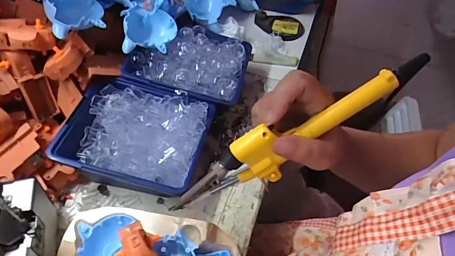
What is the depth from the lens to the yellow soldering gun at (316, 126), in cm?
28.2
